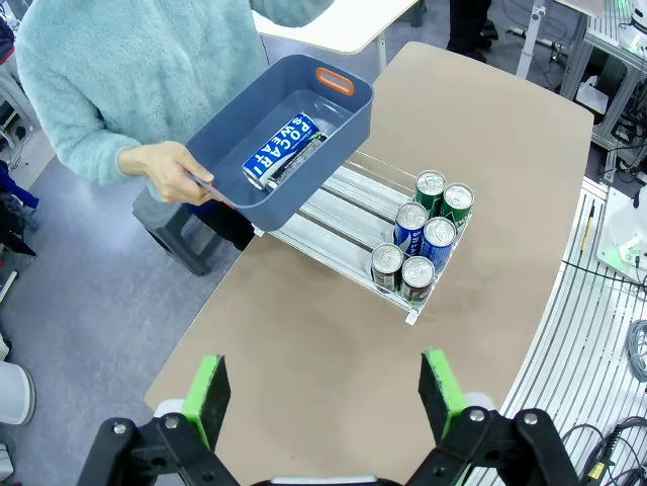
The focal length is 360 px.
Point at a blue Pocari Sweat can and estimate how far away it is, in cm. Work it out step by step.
Position in the image: (295, 136)
Edges: (250, 180), (311, 119)
Apparent span = sqrt((311 - 250)^2 + (180 - 119)^2) = 86 px
Physical span ≈ 14.1 cm
Depth = focal length * physical span / apparent span = 360 * 14.1 / 86 = 59.0 cm
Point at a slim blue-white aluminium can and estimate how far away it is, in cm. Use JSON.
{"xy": [439, 238], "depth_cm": 55.0}
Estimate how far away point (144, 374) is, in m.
1.595
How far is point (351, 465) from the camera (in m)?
0.553
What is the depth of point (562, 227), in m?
0.665
